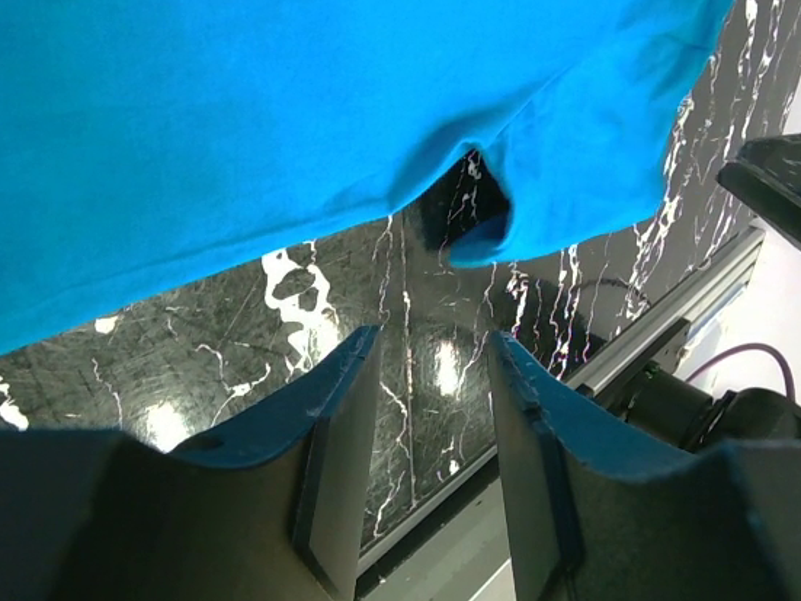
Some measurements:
Along the gripper's pointing direction, how far is the fingertip plane from the blue cloth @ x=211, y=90? No need to be exact.
about 2 in
Is the blue cloth on the gripper's line, within 1 in? (yes/no)
no
